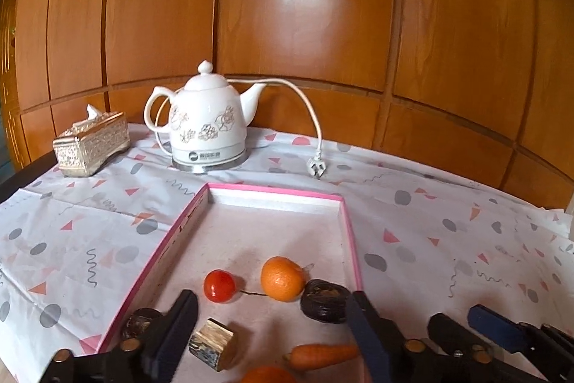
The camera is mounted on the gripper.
Prompt: To start with the leftmost of the two items in the image, which should the arm pick up, the carrot or the white electric kettle?
Response: the white electric kettle

Prompt: If a card slides sideways across the lens and the carrot is still visible after the red tomato at pixel (219, 286) is hidden, which side did the card come from, left or right?
Response: left

Prompt: Towing the white electric kettle and the carrot away from the lens together, is the carrot the trailing one?
Response: yes

Prompt: Suppose you list the objects from nearest to farthest relative to the camera. Is the carrot listed earlier than the white electric kettle?
Response: yes

Prompt: In a Cartesian frame with y pointing up over the image, would subtracting the y of the carrot from the y of the white electric kettle give a negative or positive number?
Response: positive

